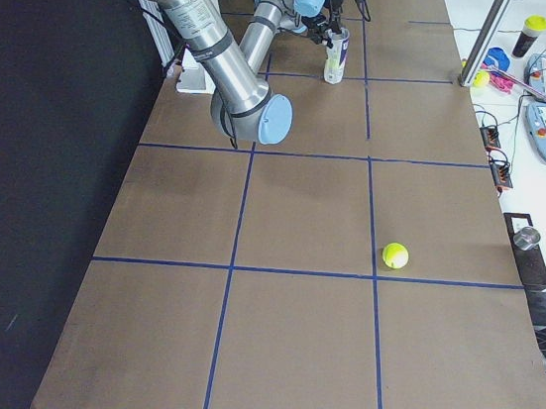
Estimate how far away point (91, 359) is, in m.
0.89
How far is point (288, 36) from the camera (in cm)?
162.0
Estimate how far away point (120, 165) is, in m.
1.33
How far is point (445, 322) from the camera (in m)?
0.94
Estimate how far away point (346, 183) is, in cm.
117.9
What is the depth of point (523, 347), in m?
0.91
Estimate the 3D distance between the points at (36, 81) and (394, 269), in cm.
102.4
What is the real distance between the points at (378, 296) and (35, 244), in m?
0.90
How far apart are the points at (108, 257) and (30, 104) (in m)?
0.45
